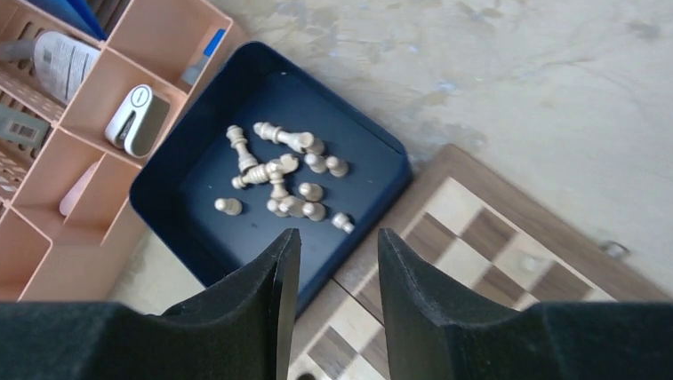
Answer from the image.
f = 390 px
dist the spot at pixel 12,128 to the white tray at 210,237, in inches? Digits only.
White tray not found

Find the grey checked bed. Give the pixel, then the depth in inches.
No grey checked bed visible

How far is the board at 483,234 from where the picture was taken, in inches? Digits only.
11

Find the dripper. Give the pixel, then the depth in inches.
Dripper not visible

